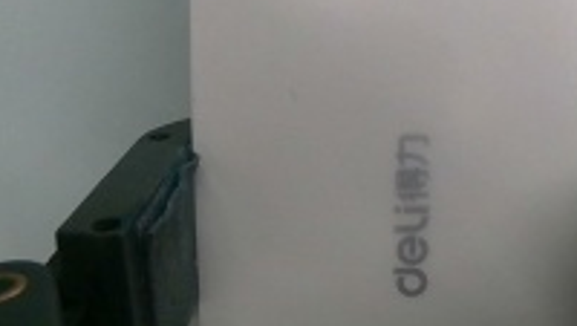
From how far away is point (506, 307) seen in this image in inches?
3.47

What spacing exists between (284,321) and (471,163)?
1.40 inches

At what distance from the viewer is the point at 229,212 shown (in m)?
0.091

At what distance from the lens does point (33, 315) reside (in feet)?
0.212

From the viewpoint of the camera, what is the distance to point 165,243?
7.9 centimetres

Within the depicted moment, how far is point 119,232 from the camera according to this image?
0.070 metres

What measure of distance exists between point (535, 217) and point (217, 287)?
4.7 centimetres

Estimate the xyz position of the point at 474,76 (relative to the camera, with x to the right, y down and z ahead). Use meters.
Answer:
(0.026, -0.012, 0.084)

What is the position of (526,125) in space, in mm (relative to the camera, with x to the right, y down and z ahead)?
(33, -5, 84)

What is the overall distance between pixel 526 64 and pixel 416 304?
3.7 centimetres

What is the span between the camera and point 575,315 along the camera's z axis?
0.088 meters

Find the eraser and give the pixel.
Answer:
(413, 87)

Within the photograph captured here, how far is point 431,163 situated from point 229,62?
0.102 ft

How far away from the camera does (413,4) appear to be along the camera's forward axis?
0.274 ft

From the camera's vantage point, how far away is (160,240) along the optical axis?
0.250ft
